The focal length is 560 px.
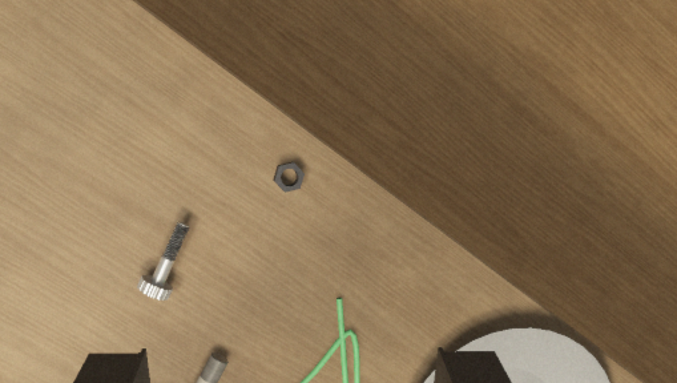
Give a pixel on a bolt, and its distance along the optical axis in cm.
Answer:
(164, 266), 37.6 cm

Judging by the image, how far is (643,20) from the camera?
1.308 m

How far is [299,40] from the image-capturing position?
3.709ft

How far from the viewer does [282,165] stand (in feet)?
1.294

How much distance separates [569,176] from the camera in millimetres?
1309

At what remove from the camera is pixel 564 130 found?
1.293 metres

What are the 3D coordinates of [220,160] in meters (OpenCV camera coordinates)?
(-0.085, -0.022, 0.394)

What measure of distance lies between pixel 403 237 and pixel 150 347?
0.206 meters

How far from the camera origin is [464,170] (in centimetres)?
124.7

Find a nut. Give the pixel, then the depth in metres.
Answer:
[297, 181], 0.399 metres

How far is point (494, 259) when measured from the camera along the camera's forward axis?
1.288m

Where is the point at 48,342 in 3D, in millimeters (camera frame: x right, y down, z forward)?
(-206, 107, 378)

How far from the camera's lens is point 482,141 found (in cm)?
124.9
